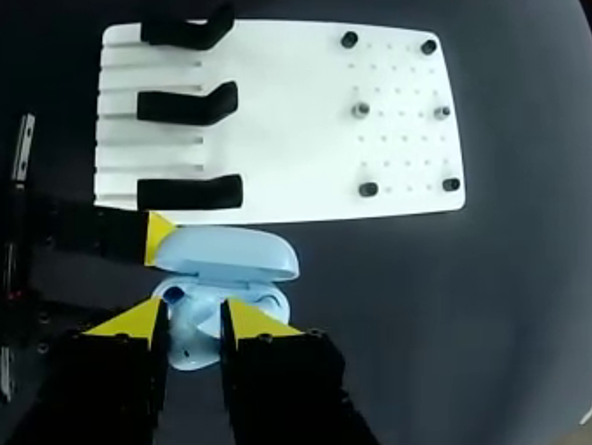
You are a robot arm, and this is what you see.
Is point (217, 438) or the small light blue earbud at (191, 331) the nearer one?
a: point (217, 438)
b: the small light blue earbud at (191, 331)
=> b: the small light blue earbud at (191, 331)
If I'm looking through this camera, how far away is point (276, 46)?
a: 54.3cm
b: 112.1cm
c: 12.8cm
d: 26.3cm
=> d: 26.3cm
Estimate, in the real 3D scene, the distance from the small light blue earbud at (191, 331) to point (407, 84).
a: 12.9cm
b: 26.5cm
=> b: 26.5cm
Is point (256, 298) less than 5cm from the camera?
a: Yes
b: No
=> b: No
